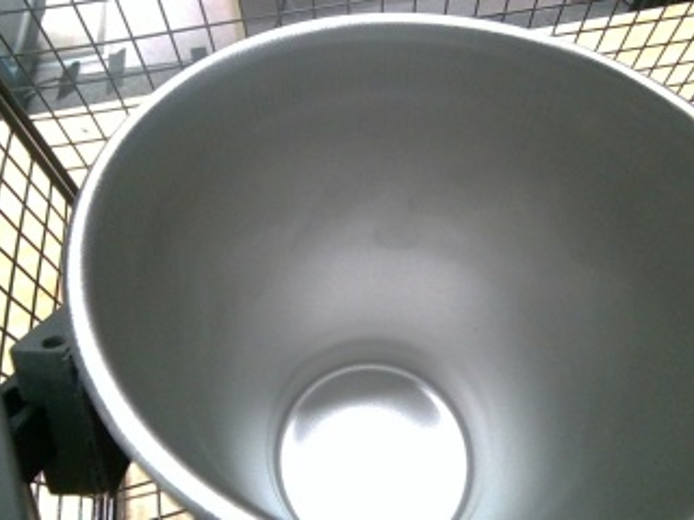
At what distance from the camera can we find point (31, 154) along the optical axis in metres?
0.172

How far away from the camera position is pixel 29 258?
0.232m

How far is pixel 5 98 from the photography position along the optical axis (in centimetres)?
15.5

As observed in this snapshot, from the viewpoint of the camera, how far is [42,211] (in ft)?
0.823

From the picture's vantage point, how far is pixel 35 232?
242 mm

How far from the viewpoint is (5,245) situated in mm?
237

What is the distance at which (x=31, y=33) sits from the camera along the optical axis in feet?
4.177
